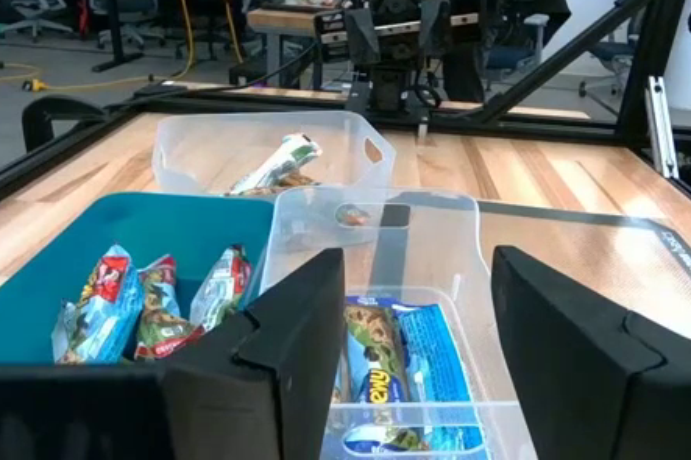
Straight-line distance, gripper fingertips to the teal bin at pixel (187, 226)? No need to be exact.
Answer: About 29 centimetres
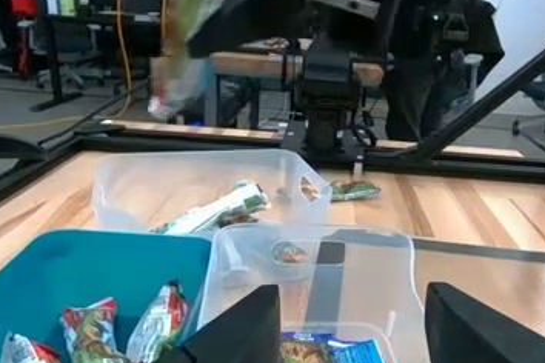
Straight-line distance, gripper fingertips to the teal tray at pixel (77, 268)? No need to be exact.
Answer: About 31 centimetres
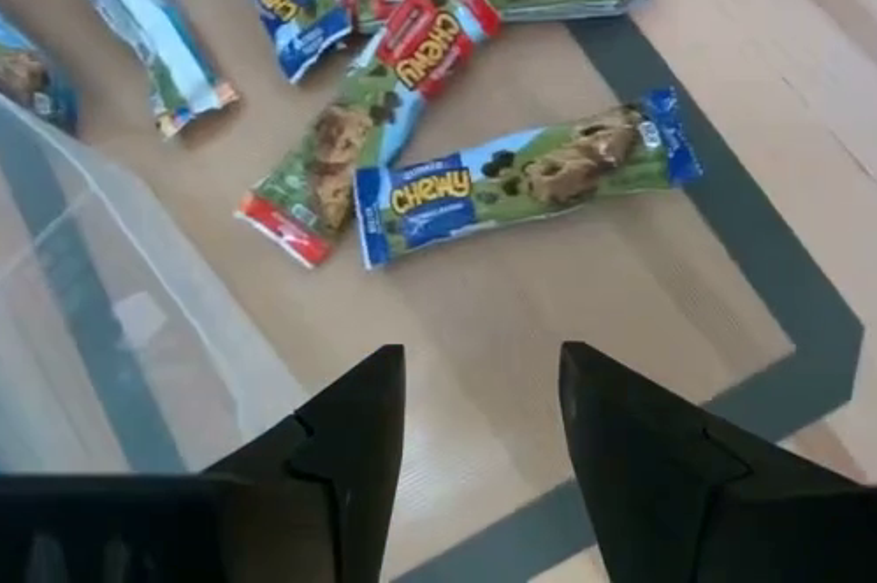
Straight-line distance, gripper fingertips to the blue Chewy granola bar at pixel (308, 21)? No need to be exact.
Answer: About 21 centimetres
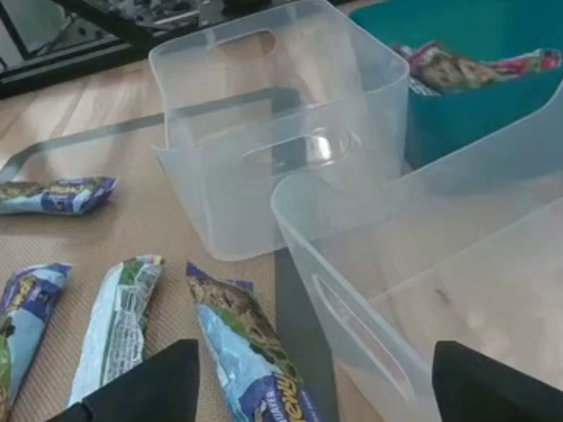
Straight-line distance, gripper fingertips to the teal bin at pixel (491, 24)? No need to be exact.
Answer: About 40 centimetres
